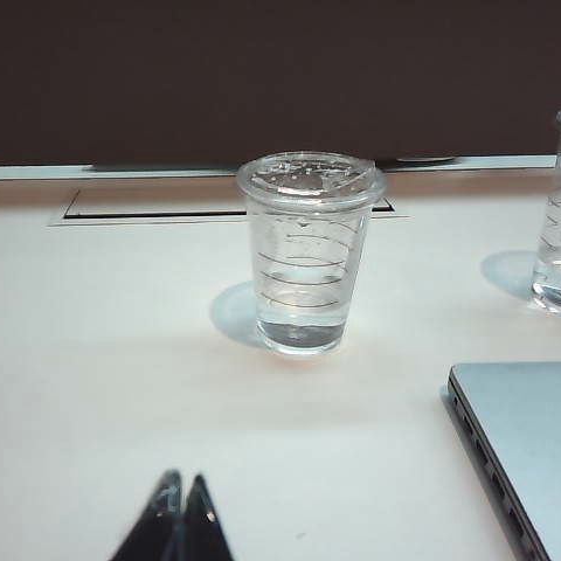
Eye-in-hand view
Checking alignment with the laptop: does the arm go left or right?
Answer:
right
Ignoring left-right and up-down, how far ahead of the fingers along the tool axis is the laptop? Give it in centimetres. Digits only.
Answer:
16.3
